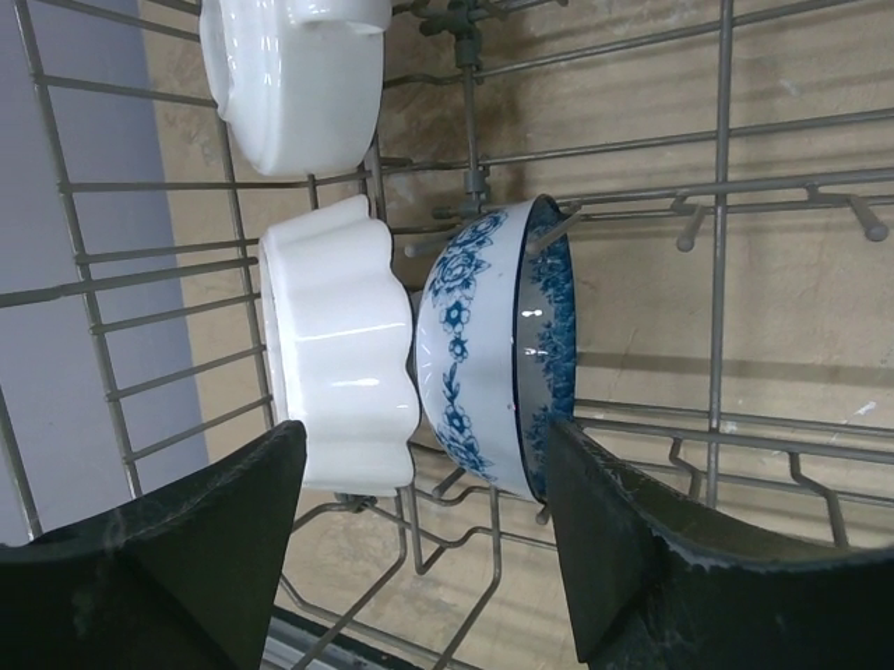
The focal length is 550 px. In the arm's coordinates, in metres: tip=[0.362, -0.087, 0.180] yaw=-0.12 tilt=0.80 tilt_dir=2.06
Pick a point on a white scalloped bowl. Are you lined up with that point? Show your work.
White scalloped bowl: pixel (342, 351)
Going straight down, the gripper lands at: (469, 405)
Gap right in the picture ≈ -0.054 m
Gap up in the picture ≈ 0.011 m
Picture right, in the arm's axes = (cos(yaw), sin(yaw)) = (cos(-0.12), sin(-0.12)) = (0.993, -0.120)
Picture up, in the arm's axes = (-sin(yaw), cos(yaw)) = (0.120, 0.993)
Move = gap right · picture right + gap up · picture up = -0.054 · (0.993, -0.120) + 0.011 · (0.120, 0.993) = (-0.052, 0.017) m
New position = tip + move = (0.362, -0.087) + (-0.052, 0.017) = (0.310, -0.070) m
Length of the move = √((-0.052)² + 0.017²) = 0.055 m
Lined up (within 0.02 m)? 0.055 ≥ 0.02, so no
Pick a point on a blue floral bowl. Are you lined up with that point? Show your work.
Blue floral bowl: pixel (489, 351)
Going straight down, the gripper lands at: (469, 405)
Gap right in the picture ≈ 0.007 m
Gap up in the picture ≈ 0.018 m
Picture right, in the arm's axes = (cos(yaw), sin(yaw)) = (cos(-0.12), sin(-0.12)) = (0.993, -0.120)
Picture up, in the arm's axes = (-sin(yaw), cos(yaw)) = (0.120, 0.993)
Move = gap right · picture right + gap up · picture up = 0.007 · (0.993, -0.120) + 0.018 · (0.120, 0.993) = (0.009, 0.017) m
New position = tip + move = (0.362, -0.087) + (0.009, 0.017) = (0.371, -0.070) m
Length of the move = √(0.009² + 0.017²) = 0.019 m
Lined up (within 0.02 m)? 0.019 < 0.02, so yes
